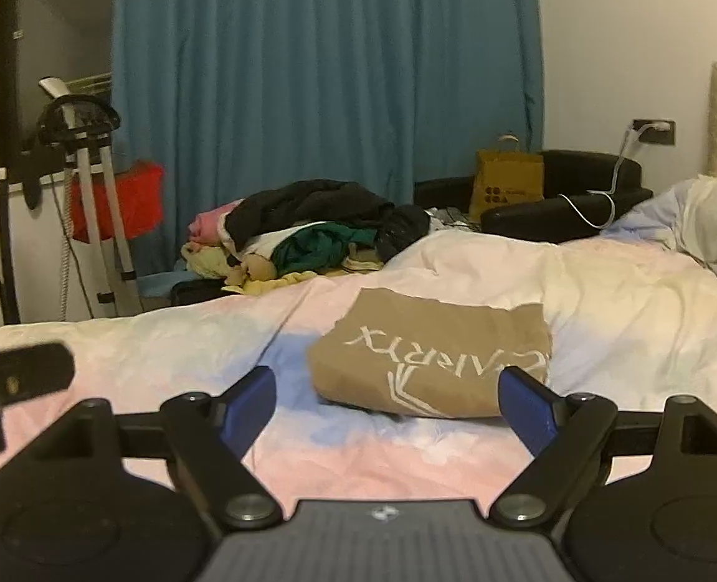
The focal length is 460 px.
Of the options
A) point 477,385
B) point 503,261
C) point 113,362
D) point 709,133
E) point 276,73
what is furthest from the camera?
point 276,73

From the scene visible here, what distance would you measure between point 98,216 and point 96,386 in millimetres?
911

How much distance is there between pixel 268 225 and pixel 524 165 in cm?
96.1

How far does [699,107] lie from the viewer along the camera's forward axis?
112.7 cm

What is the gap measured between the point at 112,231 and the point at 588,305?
1.276 metres

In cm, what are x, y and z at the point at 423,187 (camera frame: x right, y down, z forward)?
(26.1, -41.7, 181.4)

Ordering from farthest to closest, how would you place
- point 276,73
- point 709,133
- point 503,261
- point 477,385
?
point 276,73, point 709,133, point 503,261, point 477,385

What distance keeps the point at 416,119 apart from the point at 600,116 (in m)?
0.761

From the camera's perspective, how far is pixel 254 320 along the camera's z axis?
2.117 feet

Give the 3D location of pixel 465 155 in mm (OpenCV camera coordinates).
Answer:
(451, -575, 1867)

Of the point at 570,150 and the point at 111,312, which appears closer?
the point at 111,312

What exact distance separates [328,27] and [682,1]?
1322 mm

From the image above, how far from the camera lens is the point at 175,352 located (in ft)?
1.889

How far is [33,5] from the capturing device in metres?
1.326

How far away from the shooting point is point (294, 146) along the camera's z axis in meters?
1.667

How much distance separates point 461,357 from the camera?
1.486 ft

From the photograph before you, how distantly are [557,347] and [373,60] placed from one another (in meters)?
1.508

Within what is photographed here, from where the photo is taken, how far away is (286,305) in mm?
682

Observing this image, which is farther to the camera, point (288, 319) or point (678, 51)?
point (678, 51)

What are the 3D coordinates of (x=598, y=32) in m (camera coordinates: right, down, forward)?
(0.954, -1.031, 1.459)

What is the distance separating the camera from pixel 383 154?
175.9 centimetres

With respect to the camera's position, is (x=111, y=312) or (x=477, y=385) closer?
(x=477, y=385)

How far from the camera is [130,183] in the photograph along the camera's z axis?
121.6cm
